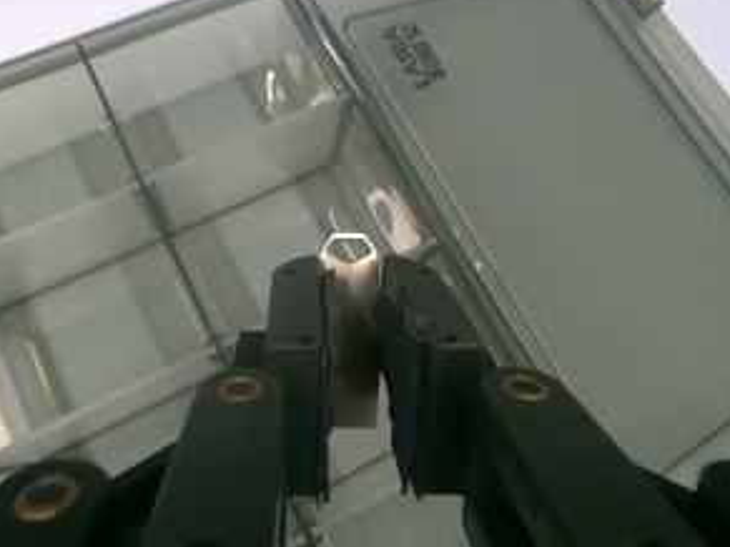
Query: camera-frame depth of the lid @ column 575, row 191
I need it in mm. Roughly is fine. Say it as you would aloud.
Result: Two hundred seven millimetres
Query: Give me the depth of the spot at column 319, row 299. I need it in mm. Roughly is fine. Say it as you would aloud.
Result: Eighty-nine millimetres
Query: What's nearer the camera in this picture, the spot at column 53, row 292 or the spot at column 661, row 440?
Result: The spot at column 53, row 292
